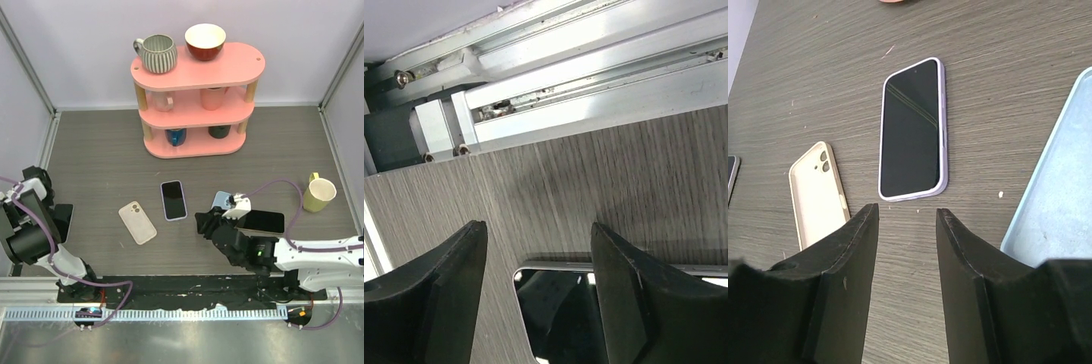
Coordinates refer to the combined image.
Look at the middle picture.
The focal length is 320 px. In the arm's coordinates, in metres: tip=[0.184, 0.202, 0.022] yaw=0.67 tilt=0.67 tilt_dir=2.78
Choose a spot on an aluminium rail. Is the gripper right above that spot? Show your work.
Aluminium rail: pixel (625, 47)
Going straight down, the gripper lands at: (547, 222)
Offset right in the image ~ 0.031 m
Offset up in the image ~ 0.081 m
Image right, in the arm's axes = (cos(yaw), sin(yaw)) = (cos(0.67), sin(0.67)) = (0.784, 0.621)
Image up, in the arm's axes = (-sin(yaw), cos(yaw)) = (-0.621, 0.784)
Move = offset right * image right + offset up * image up = 0.031 * (0.784, 0.621) + 0.081 * (-0.621, 0.784) = (-0.026, 0.083) m
New position = tip + move = (0.184, 0.202) + (-0.026, 0.083) = (0.158, 0.285) m
Length of the move = sqrt((-0.026)**2 + 0.083**2) = 0.087 m
Lined up (within 0.02 m)? 0.087 >= 0.02, so no
